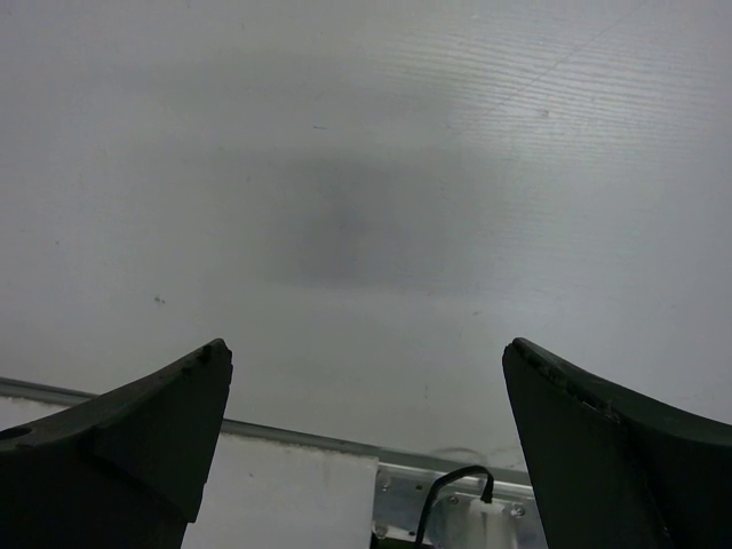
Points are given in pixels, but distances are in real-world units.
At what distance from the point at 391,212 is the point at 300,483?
27.8 cm

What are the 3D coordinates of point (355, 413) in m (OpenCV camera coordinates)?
(-0.015, 0.120, 0.397)

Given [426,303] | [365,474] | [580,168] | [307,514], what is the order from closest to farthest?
1. [580,168]
2. [426,303]
3. [365,474]
4. [307,514]

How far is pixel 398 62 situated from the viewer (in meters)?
0.289

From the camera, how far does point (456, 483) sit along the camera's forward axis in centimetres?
39.3

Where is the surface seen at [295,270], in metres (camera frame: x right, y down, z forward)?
(-0.060, -0.006, 0.354)

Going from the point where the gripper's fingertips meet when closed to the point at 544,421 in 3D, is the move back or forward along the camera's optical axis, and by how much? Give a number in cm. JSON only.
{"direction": "back", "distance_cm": 3.6}

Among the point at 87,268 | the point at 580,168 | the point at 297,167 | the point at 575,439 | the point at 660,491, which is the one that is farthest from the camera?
the point at 87,268

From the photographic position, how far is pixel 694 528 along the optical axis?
0.209ft

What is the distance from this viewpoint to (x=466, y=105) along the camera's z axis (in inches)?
11.56

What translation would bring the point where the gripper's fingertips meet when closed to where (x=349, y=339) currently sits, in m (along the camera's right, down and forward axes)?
(-0.016, 0.027, 0.222)

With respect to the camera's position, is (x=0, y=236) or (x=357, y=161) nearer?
(x=357, y=161)

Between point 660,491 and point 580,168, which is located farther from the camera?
point 580,168

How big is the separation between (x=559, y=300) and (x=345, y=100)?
0.210 metres

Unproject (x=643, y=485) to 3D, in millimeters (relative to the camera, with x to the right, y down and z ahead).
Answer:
(44, 34, 73)

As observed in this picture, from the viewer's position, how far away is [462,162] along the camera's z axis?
307 mm

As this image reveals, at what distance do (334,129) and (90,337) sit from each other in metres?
0.296

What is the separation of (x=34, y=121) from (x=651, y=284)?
0.474m

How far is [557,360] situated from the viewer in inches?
4.71

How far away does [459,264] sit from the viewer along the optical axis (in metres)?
0.334

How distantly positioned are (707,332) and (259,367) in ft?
1.160

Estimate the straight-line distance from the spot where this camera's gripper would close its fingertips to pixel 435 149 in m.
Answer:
0.198

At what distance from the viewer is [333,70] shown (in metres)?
0.297

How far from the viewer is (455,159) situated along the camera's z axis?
0.307 m

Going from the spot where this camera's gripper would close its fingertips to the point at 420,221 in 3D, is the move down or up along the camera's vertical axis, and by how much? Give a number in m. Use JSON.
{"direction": "up", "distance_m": 0.064}

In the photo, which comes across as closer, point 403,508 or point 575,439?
point 575,439

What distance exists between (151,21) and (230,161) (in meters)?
0.103
